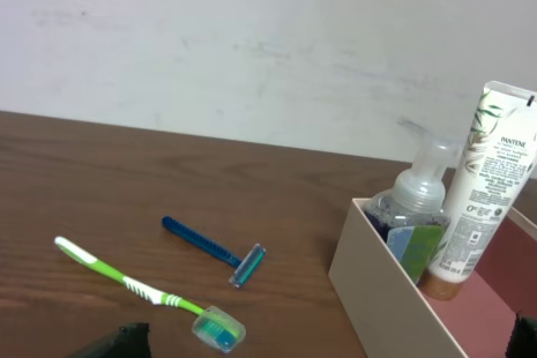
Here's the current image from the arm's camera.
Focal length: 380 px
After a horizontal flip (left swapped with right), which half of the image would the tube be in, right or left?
left
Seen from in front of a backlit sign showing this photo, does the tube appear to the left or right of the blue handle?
right
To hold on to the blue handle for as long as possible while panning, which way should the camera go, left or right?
left
